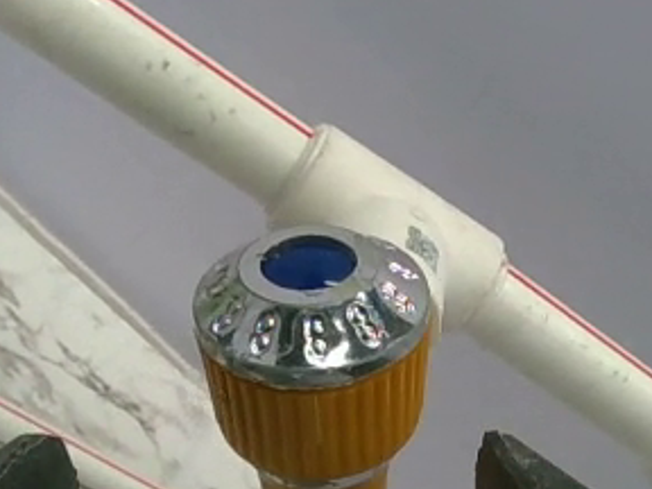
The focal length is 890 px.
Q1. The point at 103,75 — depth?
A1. 0.225 metres

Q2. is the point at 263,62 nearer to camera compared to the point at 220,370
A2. no

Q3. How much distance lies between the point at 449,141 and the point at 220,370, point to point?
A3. 0.493 metres

